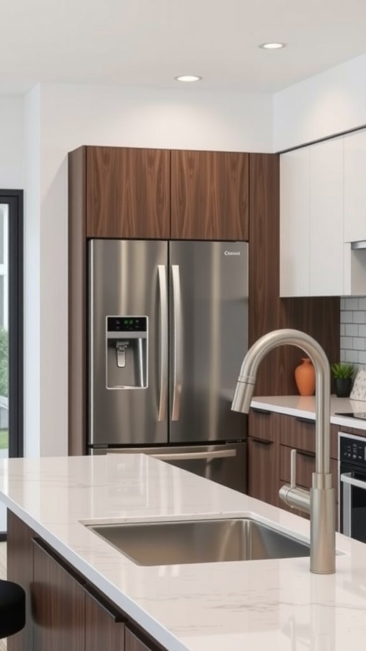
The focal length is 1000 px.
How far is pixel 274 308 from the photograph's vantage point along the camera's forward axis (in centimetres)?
570

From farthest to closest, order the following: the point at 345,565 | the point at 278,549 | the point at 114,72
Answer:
the point at 114,72, the point at 278,549, the point at 345,565

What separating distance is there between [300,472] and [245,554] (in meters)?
2.52

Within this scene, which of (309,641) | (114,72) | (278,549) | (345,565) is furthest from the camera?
(114,72)

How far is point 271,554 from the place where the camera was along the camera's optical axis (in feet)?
7.84

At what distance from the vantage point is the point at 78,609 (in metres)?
2.25

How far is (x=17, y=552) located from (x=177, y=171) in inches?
113

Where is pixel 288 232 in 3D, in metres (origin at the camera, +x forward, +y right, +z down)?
(5.64, 0.60, -0.52)

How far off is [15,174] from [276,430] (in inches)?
90.7

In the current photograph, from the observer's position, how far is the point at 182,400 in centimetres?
544

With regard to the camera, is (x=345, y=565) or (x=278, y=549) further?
(x=278, y=549)

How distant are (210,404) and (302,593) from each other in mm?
3722

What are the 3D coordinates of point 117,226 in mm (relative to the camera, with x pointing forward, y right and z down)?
(5348, -349, -530)

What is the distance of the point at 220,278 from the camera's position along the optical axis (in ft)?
18.1

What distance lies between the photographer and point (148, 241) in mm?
5363

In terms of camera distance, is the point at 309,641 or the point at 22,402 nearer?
the point at 309,641

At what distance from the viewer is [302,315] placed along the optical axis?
5.75 meters

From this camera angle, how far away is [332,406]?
5.09m

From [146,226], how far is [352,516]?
1912 millimetres

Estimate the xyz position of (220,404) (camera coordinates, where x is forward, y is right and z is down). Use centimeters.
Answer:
(551, 21, 44)

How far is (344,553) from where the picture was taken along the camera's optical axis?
82.7 inches

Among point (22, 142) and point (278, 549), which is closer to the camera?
point (278, 549)

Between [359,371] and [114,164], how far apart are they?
1760 millimetres
